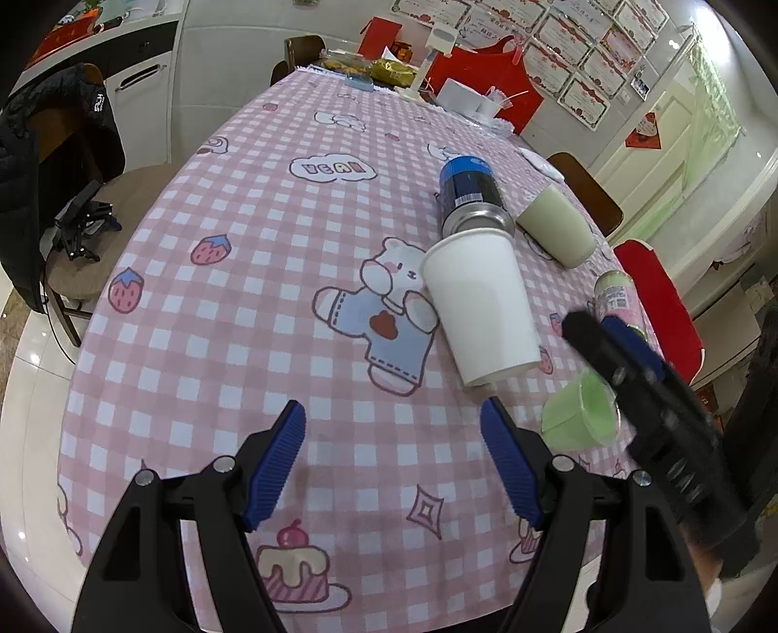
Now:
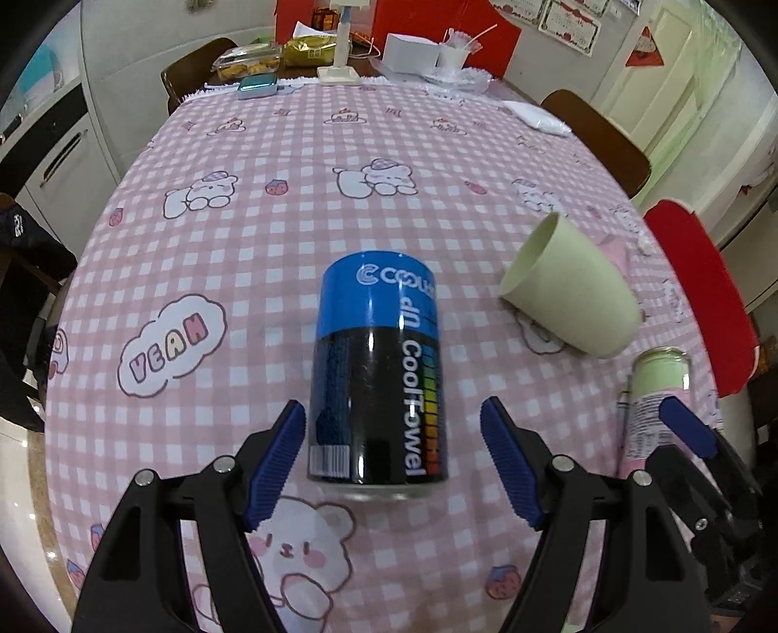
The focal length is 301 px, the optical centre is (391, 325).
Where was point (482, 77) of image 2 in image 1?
[507, 127]
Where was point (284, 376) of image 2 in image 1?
[412, 202]
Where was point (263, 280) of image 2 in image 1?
[395, 167]
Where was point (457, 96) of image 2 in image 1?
[488, 134]
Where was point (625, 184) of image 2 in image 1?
[601, 225]
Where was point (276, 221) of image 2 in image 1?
[397, 149]
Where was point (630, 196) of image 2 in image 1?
[604, 234]
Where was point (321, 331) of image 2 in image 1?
[454, 172]
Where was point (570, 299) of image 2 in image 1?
[556, 217]
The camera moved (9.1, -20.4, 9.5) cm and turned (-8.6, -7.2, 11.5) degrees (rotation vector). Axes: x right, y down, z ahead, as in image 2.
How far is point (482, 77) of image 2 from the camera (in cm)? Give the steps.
In image 1: (507, 127)
Lens distortion: too large to triangulate
Depth ≈ 44.2 cm
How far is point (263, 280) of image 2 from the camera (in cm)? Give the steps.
In image 1: (395, 167)
Lens distortion: too large to triangulate
Depth ≈ 19.7 cm
